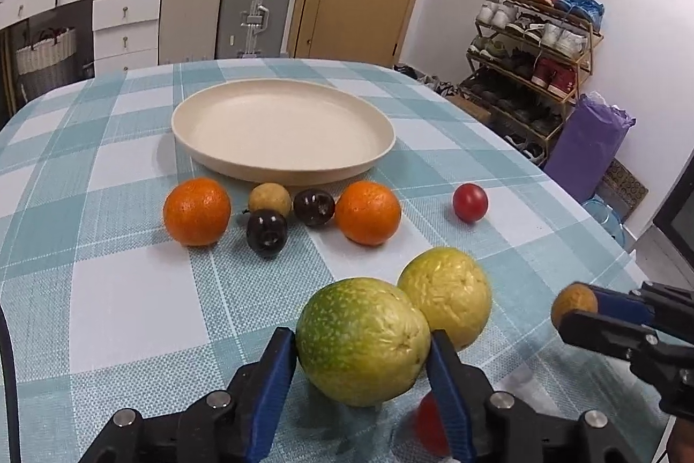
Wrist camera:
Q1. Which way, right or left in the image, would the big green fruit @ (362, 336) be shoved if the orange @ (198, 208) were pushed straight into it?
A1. right

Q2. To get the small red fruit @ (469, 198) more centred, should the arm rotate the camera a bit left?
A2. no

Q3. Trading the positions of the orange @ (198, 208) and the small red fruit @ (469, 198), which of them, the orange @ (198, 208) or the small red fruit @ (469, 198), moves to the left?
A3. the small red fruit

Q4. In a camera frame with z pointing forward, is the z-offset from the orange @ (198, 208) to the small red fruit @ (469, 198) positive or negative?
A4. positive

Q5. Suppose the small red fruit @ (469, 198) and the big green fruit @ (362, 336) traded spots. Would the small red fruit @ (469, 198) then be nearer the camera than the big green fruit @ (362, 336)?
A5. yes

